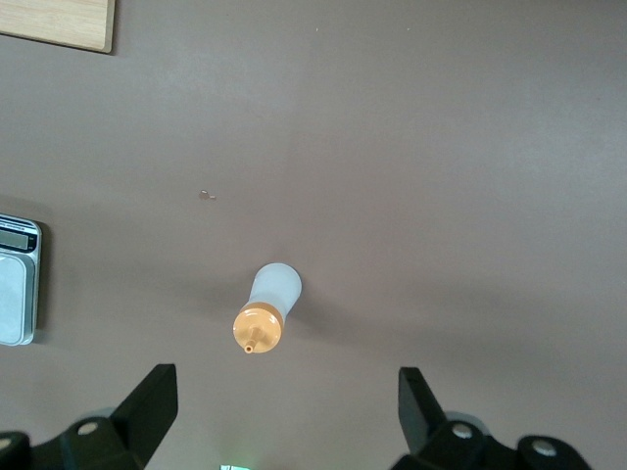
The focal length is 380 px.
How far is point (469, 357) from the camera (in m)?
0.567
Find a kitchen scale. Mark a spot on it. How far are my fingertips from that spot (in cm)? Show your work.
Where the fingertips would meet: pixel (291, 374), depth ≈ 16.4 cm
Kitchen scale: pixel (21, 235), depth ≈ 56.3 cm
Forward = object depth - fingertip depth = 56.3 - 16.4 = 39.9 cm
Right of the fingertips ≈ -43.1 cm
Down from the fingertips ≈ -6.2 cm
Total distance = sqrt(forward^2 + right^2 + down^2) = sqrt(39.9^2 + (-43.1)^2 + (-6.2)^2) = 59.1 cm
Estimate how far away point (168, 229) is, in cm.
56.5
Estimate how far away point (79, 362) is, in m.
0.619
